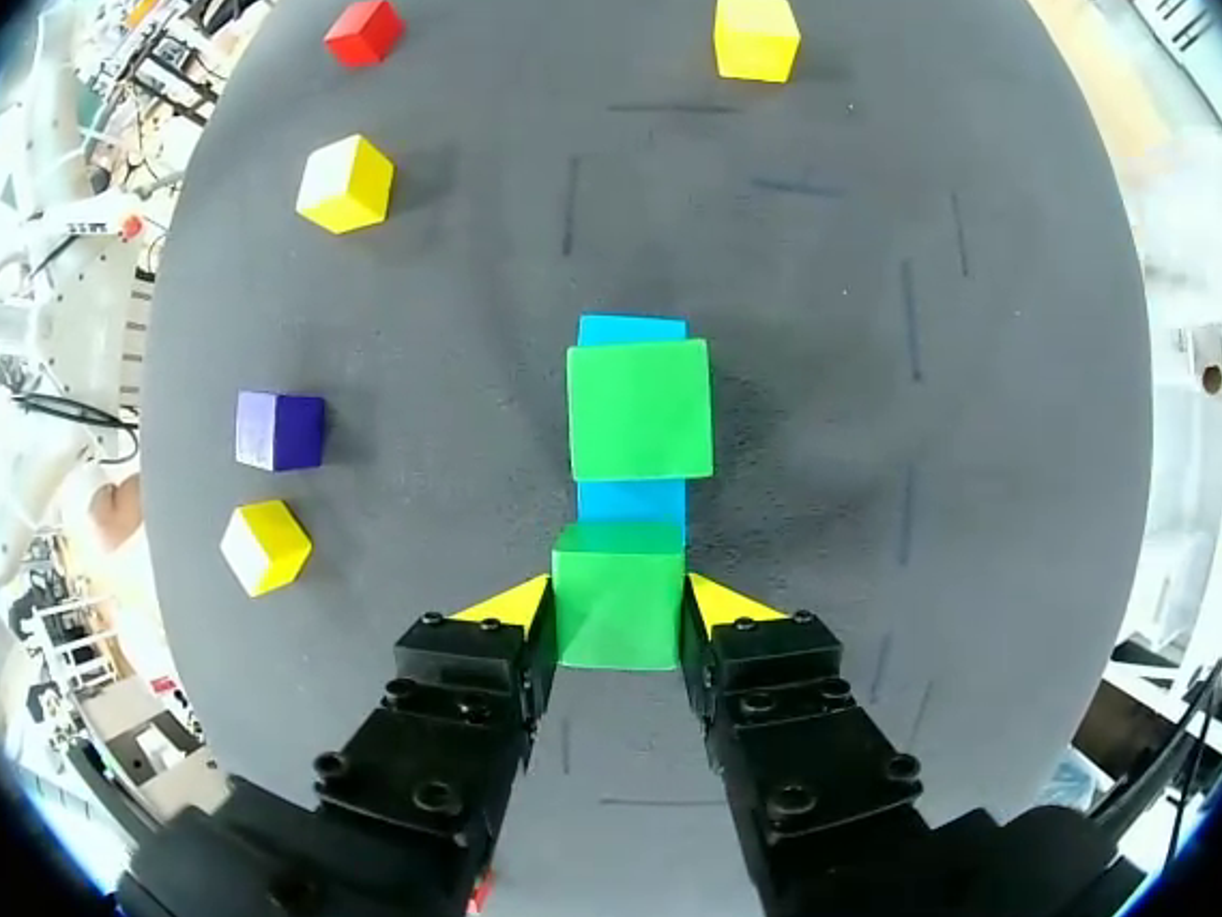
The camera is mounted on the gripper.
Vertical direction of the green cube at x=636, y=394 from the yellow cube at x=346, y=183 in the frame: down
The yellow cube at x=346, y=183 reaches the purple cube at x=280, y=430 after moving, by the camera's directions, 1.0 inches to the left, 3.7 inches down and 0.2 inches forward.
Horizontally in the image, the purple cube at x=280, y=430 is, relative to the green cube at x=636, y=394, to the left.
